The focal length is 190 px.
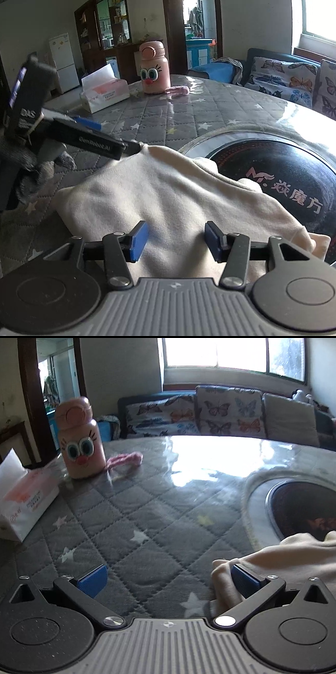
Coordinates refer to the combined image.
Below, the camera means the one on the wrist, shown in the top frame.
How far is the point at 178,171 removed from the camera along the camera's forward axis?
0.225m

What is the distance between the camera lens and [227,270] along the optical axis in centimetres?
6.0

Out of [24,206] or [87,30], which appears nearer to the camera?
[24,206]

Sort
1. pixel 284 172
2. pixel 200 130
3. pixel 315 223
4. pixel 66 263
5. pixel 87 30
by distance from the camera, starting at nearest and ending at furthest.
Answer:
pixel 66 263 → pixel 315 223 → pixel 284 172 → pixel 200 130 → pixel 87 30

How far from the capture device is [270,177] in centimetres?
23.3

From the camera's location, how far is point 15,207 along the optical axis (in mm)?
193

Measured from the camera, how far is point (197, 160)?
0.821 feet

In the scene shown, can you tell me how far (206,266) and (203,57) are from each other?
3788 mm

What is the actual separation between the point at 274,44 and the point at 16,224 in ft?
7.103

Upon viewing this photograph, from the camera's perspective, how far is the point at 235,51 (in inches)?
67.94

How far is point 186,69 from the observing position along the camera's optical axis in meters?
2.642

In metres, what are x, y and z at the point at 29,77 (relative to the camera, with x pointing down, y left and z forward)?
(-0.086, 0.129, 0.129)

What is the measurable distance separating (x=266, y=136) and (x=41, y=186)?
363mm

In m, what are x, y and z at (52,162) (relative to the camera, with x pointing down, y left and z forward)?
(-0.009, 0.151, 0.220)

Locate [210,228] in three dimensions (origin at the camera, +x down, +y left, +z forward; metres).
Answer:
(0.039, -0.028, 0.118)

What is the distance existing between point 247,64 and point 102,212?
1.901 metres

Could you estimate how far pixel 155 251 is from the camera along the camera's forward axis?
0.149 metres

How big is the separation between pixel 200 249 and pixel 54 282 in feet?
0.386

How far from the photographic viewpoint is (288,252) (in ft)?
0.225

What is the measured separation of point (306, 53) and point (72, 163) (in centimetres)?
219.3

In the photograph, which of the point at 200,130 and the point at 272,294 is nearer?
the point at 272,294

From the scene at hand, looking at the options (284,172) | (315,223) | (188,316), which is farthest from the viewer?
(284,172)

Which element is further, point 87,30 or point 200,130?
point 87,30
